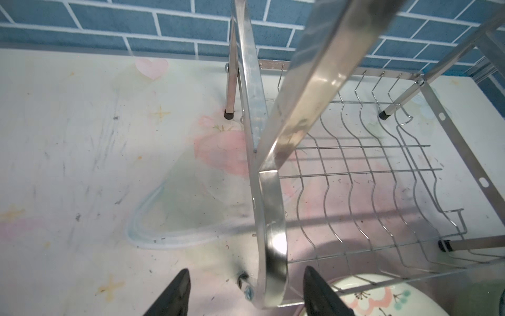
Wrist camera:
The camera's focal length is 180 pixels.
In the wrist view, how should the gripper be shifted to sit in line with the cream floral plate located at (382, 295)?
[1] left by 6 in, down by 4 in [2] right by 6 in, up by 4 in [3] left by 6 in, up by 4 in [4] right by 6 in, down by 4 in

4

How far ahead of the fingertips is the cream floral plate located at (382, 295), measured along the gripper's pointing direction?
[1] 2 in [2] 1 in

1

